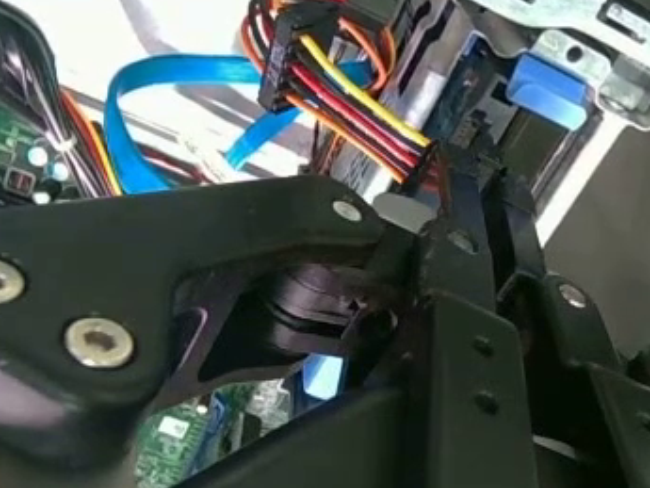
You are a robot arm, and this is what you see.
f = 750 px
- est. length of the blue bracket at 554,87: 18 millimetres.
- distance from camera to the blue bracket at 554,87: 156 millimetres.
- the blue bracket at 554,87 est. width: 11 millimetres.
